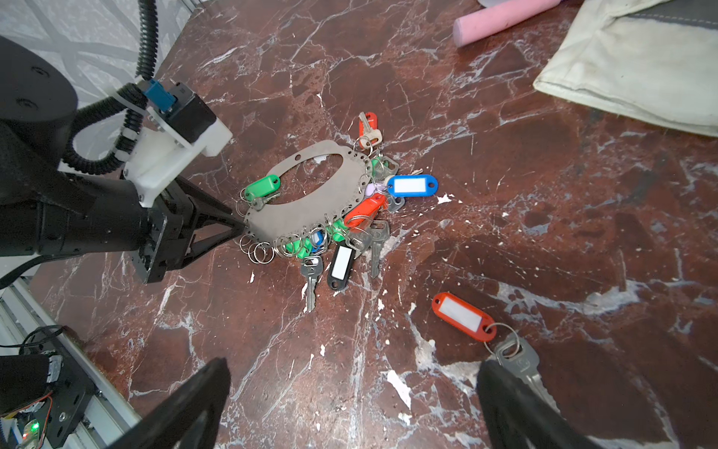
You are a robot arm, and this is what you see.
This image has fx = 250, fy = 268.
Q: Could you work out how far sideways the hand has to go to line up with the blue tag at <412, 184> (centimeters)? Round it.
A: Maybe 6 cm to the right.
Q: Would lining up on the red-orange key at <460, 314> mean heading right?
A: yes
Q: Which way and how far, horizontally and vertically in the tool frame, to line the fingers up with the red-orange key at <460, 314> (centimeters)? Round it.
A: It's 9 cm to the right and 6 cm down.
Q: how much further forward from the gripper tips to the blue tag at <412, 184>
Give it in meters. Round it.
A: It's 0.18 m.
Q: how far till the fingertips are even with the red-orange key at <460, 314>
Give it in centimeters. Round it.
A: 9 cm.
